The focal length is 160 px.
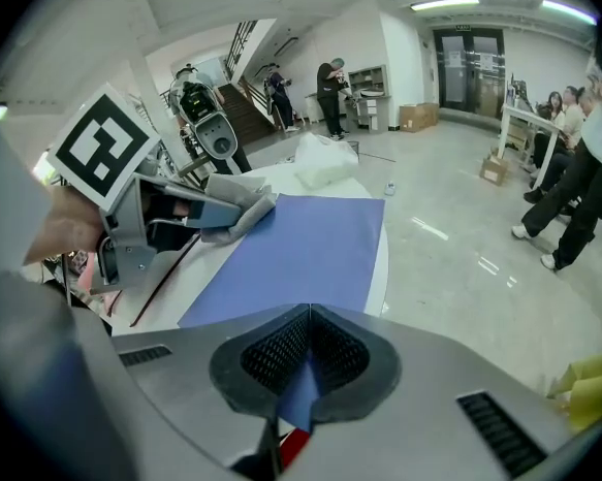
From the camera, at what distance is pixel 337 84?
1942 mm

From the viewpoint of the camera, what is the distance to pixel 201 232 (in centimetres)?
17.6

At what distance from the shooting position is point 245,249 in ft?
0.59

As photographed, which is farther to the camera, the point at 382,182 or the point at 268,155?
the point at 268,155

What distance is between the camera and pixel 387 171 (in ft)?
4.61

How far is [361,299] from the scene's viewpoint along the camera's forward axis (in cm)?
10.8

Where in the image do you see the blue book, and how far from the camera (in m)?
(294,248), 0.159 m

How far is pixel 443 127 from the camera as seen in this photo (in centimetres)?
200.8

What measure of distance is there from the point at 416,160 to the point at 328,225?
6.653 ft

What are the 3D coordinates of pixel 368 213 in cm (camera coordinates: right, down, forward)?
(7.3, -2.9, 16.0)

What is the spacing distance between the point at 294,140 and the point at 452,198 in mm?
2721

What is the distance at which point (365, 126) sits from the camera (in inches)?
108.24

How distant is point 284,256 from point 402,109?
355.2cm

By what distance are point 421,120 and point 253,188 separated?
3.69 metres

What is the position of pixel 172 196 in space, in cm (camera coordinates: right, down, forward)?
(-11.2, -3.6, 11.3)

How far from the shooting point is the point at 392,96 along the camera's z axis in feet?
6.12

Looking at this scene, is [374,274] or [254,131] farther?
[254,131]

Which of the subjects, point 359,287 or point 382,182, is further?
point 382,182
